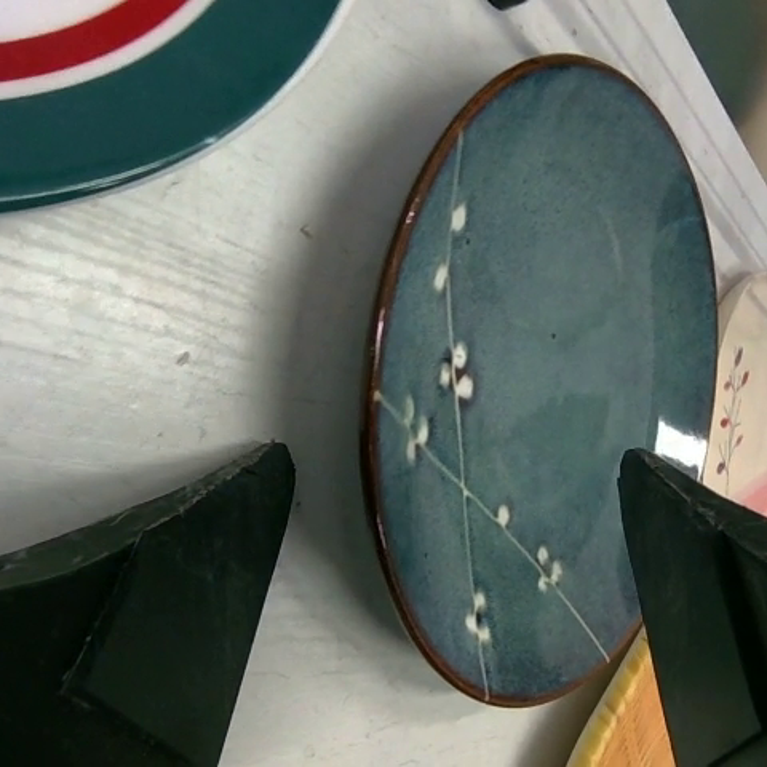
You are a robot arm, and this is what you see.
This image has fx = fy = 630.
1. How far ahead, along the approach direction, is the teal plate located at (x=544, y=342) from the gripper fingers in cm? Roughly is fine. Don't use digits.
Seven centimetres.
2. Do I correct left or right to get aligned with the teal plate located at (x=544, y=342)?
Right.
